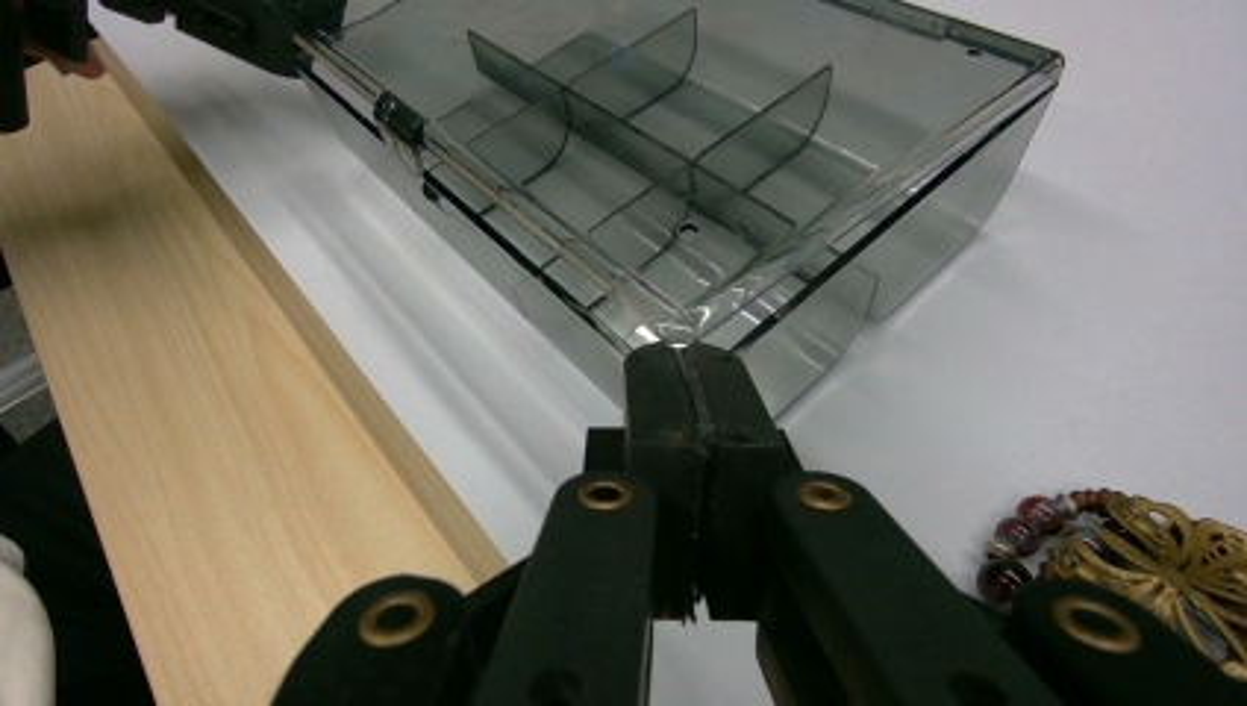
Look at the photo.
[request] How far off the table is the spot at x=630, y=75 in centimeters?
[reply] 1.7 centimetres
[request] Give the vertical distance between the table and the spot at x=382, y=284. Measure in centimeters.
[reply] 0.0 centimetres
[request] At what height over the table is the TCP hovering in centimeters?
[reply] 4.6 centimetres
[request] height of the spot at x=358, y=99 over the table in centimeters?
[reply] 4.8 centimetres
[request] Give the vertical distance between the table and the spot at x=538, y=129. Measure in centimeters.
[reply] 1.8 centimetres
